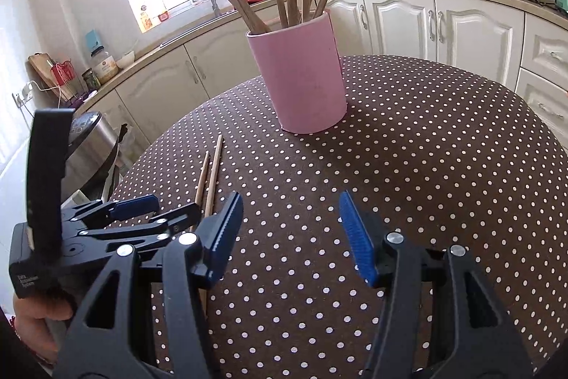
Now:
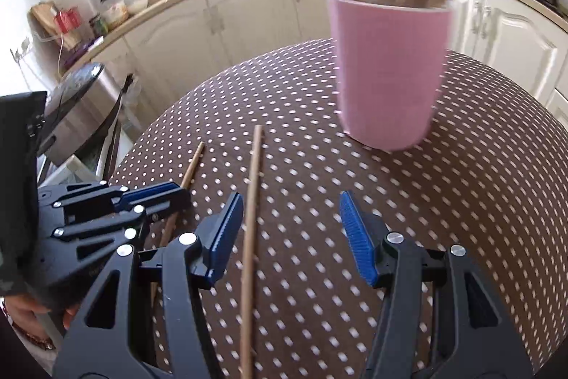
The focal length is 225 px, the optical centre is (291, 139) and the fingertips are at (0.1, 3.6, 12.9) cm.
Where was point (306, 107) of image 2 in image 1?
[259, 121]
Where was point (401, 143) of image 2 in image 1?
[323, 128]
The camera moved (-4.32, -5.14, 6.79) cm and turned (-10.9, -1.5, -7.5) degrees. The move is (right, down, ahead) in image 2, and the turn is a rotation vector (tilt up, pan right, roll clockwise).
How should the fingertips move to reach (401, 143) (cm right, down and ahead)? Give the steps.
In image 1: (323, 128)
Lens distortion: too large to triangulate
Depth ≈ 14.7 cm
Right of the camera ≈ 7.9 cm
Down from the camera ≈ 0.3 cm
From the fingertips = (right, down, depth) - fingertips = (7.9, 0.3, 14.7) - (0.1, 3.6, 12.9) = (7.8, -3.3, 1.8) cm
Between the fingers? no
